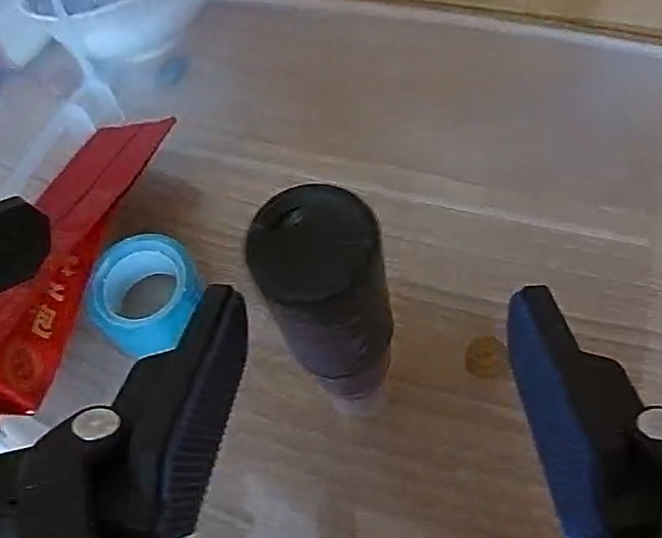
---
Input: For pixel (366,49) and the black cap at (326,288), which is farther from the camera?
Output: pixel (366,49)
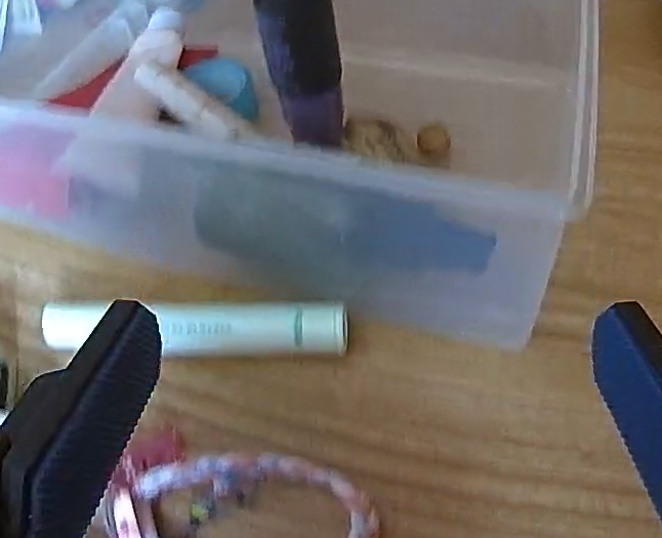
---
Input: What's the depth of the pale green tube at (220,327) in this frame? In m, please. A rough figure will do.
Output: 0.20 metres
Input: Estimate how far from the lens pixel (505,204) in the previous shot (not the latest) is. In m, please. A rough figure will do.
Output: 0.22 metres
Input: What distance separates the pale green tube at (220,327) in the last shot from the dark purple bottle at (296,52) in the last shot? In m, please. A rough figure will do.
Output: 0.09 metres
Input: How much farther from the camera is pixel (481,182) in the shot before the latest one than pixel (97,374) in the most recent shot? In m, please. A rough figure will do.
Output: 0.13 metres
